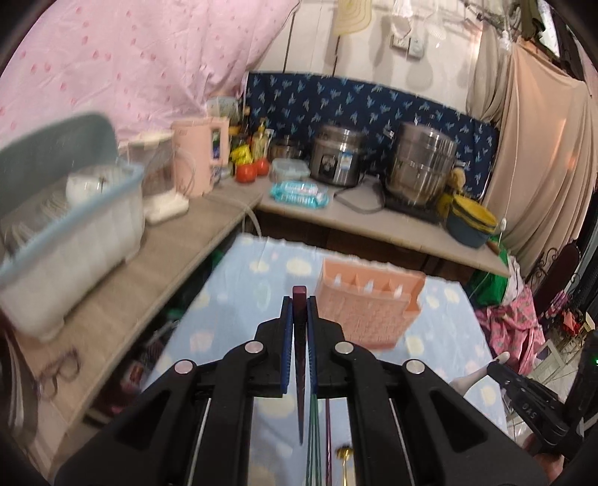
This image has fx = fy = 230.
Prompt: Depth check: is the pink utensil caddy at pixel (368, 305) in front of the spot at pixel (221, 144) from the camera's point of view?
Response: Yes

Prompt: What's farther from the viewpoint: the dark red chopstick at pixel (299, 359) or the spot at pixel (341, 118)?
Response: The spot at pixel (341, 118)

Prompt: ok so the blue spotted tablecloth at pixel (239, 284) and the spot at pixel (273, 80), which one is further away from the camera in this shot
Response: The spot at pixel (273, 80)

